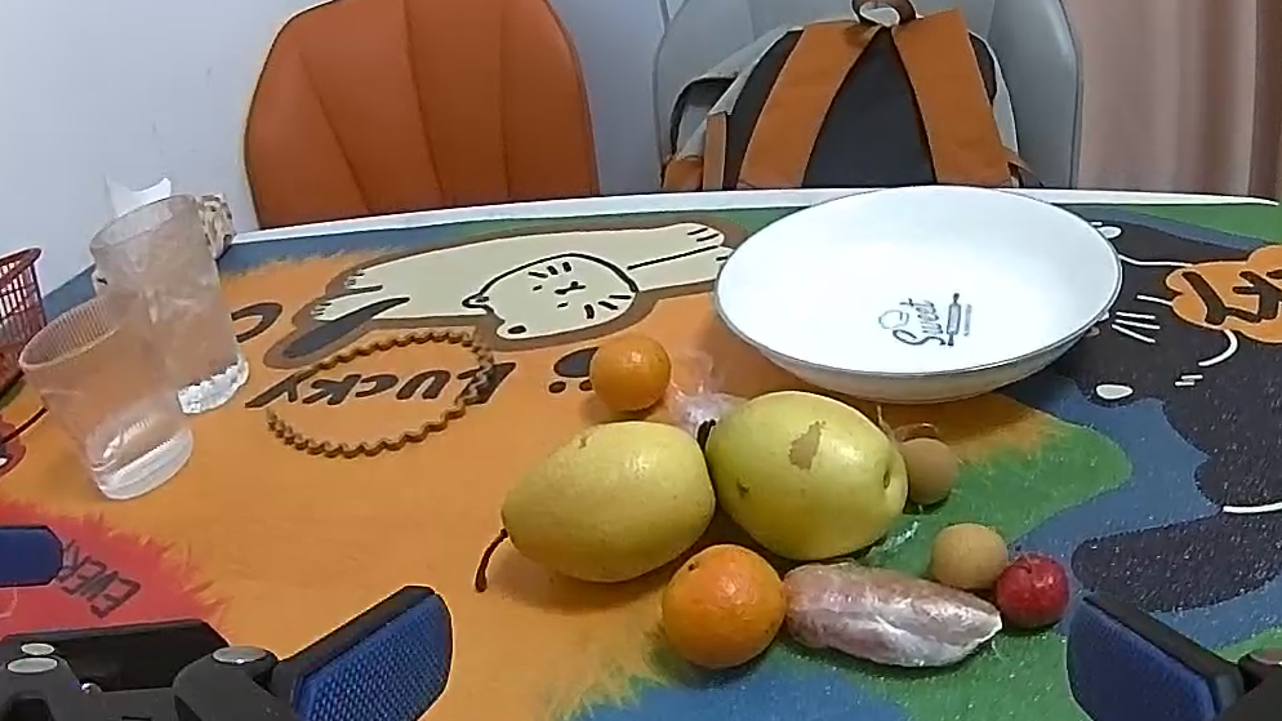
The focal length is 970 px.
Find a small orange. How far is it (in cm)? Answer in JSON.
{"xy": [724, 605], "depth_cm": 32.0}
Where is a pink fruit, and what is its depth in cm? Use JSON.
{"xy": [1032, 593], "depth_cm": 32.1}
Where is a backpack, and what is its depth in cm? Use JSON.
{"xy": [831, 105], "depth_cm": 92.5}
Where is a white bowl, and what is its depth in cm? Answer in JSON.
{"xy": [903, 297], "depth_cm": 53.3}
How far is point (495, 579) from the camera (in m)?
0.391
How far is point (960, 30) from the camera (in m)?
0.905
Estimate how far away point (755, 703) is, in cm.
31.9
